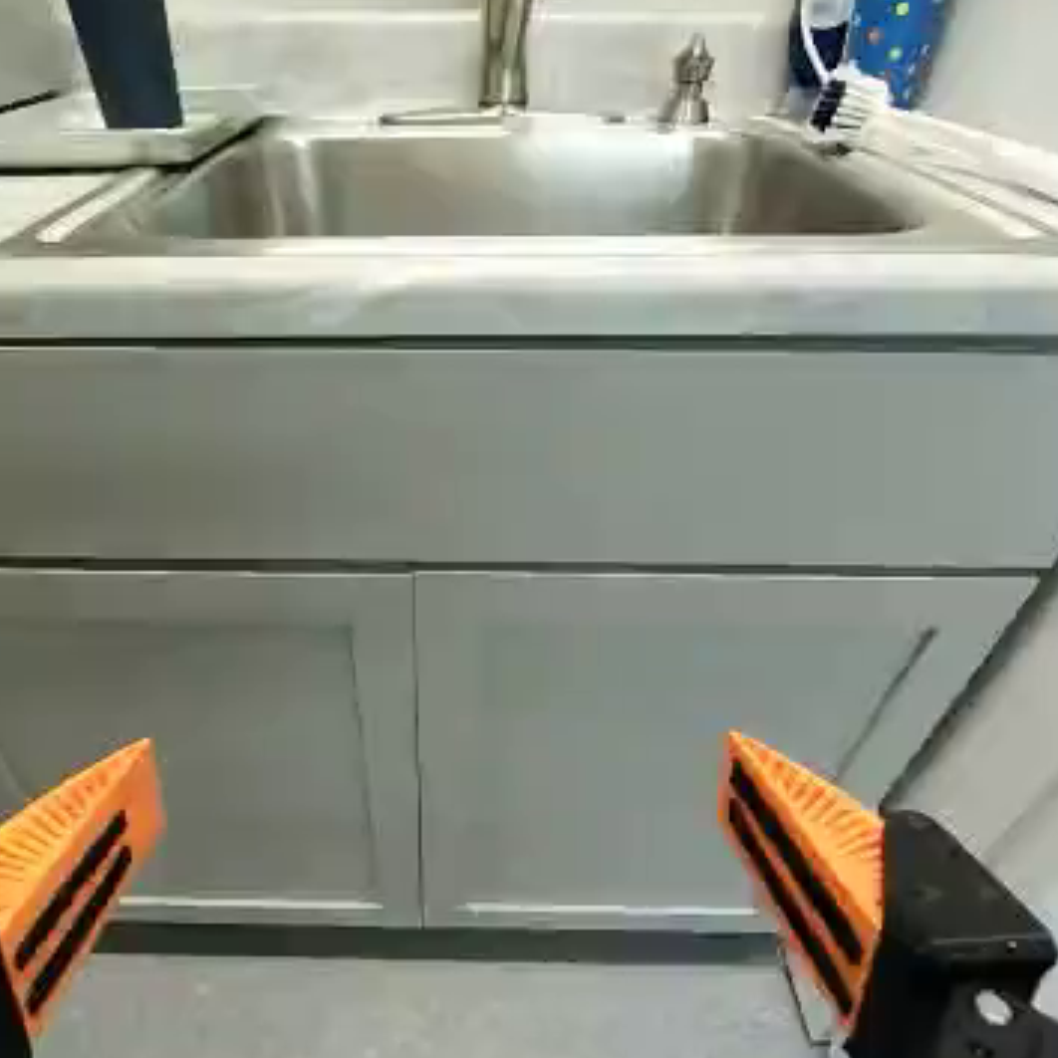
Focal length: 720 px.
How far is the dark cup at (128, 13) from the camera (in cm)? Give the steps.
Physical span ~ 6.9 cm
Endpoints: (76, 23), (161, 8)
Apparent span = sqrt((161 - 76)**2 + (23 - 8)**2) = 86 px
Depth = focal length * physical span / apparent span = 720 * 6.9 / 86 = 57.8 cm
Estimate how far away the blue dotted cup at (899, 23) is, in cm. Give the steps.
Physical span ~ 8.1 cm
Endpoints: (855, 15), (943, 31)
Apparent span = sqrt((943 - 855)**2 + (31 - 15)**2) = 89 px
Depth = focal length * physical span / apparent span = 720 * 8.1 / 89 = 65.5 cm
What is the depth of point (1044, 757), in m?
0.515
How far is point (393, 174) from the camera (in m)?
0.730
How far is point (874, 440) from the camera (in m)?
0.431
